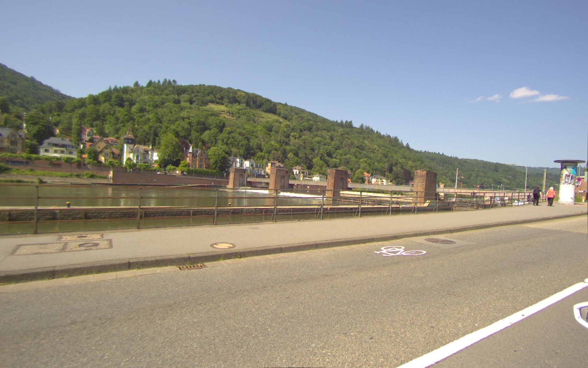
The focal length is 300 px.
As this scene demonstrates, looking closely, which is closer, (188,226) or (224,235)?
(224,235)

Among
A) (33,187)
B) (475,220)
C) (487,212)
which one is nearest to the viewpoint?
(33,187)

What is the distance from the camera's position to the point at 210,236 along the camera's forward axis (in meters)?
7.17

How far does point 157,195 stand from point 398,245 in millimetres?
6422

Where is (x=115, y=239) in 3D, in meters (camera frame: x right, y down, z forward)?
(-3.78, 1.08, 6.30)

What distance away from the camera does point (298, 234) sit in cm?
784

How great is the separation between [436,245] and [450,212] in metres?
7.84

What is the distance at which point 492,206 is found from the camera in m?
19.8

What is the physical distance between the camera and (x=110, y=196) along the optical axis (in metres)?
7.27

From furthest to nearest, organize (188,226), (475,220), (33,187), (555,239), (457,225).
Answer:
1. (475,220)
2. (457,225)
3. (555,239)
4. (188,226)
5. (33,187)

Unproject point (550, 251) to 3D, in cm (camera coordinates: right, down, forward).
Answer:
(630, 155, 748)

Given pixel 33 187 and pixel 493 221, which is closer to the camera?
pixel 33 187

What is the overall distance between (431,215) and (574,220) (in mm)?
8322

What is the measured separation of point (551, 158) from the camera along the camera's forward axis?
3144 centimetres

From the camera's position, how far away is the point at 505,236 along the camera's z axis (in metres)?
9.67

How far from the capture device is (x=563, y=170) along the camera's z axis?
30.6m

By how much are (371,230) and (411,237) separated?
3.92 feet

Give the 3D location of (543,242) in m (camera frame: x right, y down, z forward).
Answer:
(7.14, 1.56, 8.70)

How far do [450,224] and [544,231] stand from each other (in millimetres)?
3200

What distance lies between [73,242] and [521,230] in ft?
44.9

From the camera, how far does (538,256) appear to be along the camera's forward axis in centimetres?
683

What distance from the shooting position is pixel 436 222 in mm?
11281

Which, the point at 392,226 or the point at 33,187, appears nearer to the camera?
the point at 33,187
